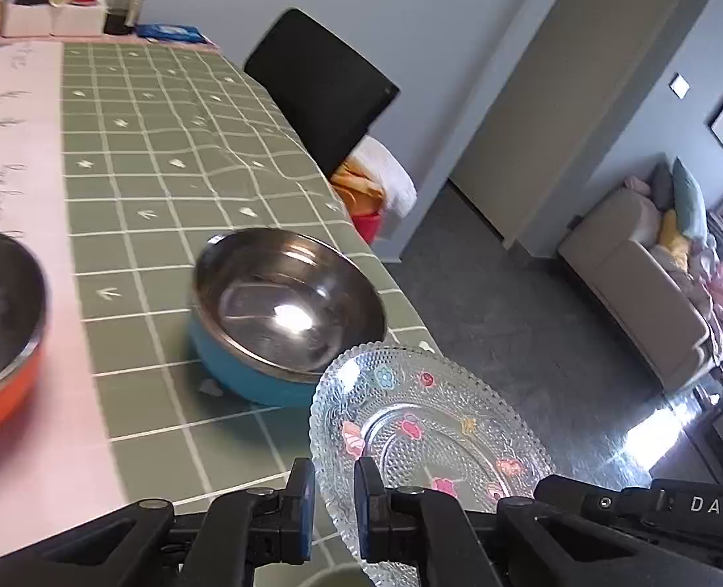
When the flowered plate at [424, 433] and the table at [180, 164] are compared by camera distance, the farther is the table.
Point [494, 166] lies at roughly 2.537m from the camera.
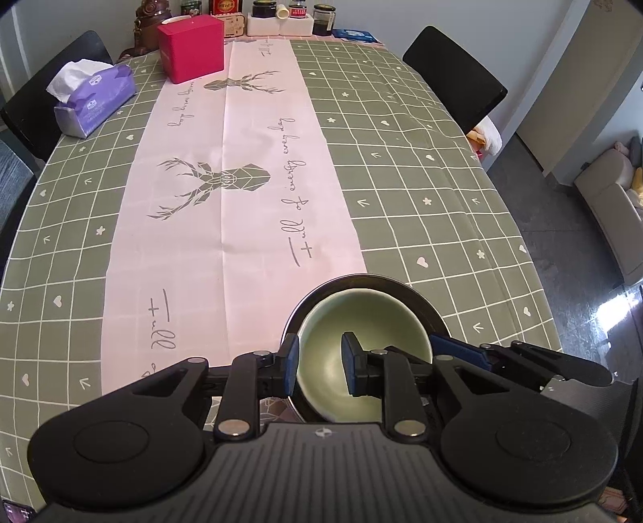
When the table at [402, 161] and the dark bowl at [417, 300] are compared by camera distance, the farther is the table.
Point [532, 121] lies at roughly 1.844m from the camera.
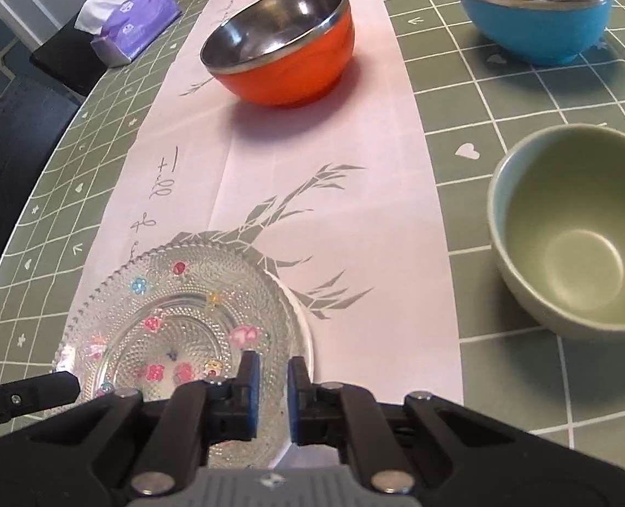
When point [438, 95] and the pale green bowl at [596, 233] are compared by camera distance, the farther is point [438, 95].
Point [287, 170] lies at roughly 0.283m from the camera.
